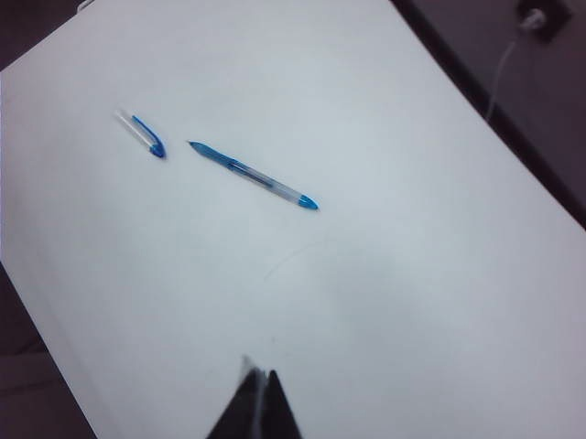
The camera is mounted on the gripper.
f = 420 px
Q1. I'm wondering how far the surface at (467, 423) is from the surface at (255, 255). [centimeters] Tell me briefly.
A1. Estimated: 22.3 cm.

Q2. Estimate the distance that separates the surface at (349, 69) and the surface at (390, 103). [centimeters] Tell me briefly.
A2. Around 5.2 cm, point to point.

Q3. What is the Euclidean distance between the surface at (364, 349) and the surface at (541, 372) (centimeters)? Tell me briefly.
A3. Somewhere around 14.1 cm.

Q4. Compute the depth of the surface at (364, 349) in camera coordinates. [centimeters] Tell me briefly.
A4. Maybe 35.4 cm.

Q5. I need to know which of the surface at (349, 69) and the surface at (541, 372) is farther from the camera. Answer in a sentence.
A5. The surface at (349, 69) is farther.

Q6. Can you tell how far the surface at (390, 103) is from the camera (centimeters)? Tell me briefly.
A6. Maybe 38.2 cm.

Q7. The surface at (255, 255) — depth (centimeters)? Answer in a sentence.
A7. It's about 37.5 cm away.

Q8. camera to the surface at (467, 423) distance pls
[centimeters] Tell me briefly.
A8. 33.8 cm.

